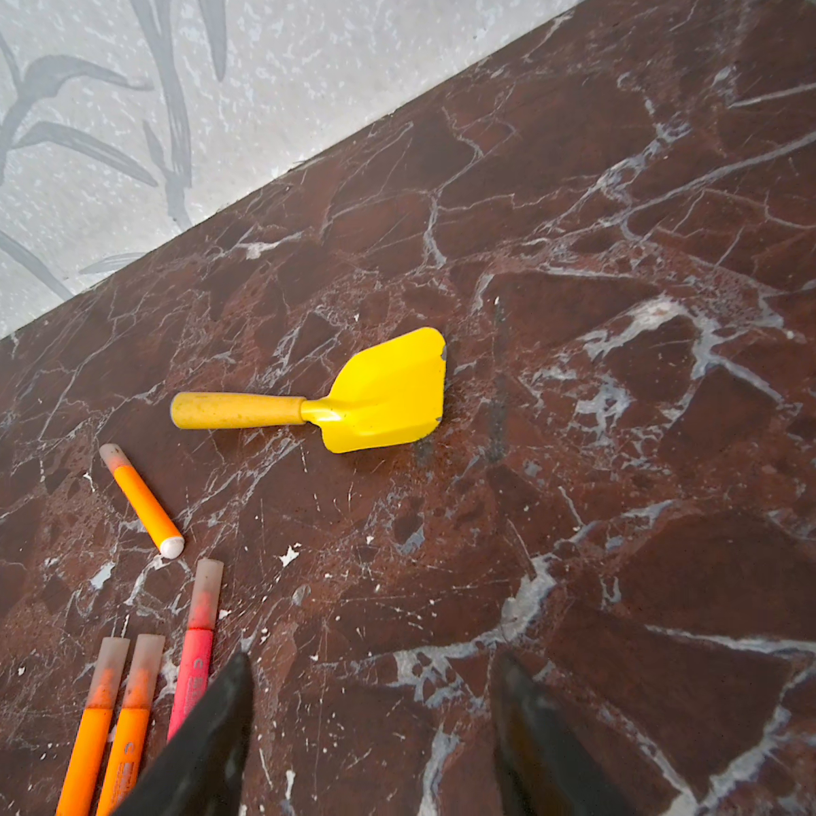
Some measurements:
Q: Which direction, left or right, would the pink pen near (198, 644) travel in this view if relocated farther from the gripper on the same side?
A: left
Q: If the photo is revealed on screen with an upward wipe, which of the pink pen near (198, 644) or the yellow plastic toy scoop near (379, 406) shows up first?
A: the pink pen
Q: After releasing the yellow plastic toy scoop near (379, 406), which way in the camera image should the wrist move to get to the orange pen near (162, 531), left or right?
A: left
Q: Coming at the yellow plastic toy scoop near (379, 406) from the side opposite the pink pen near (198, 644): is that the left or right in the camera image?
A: right
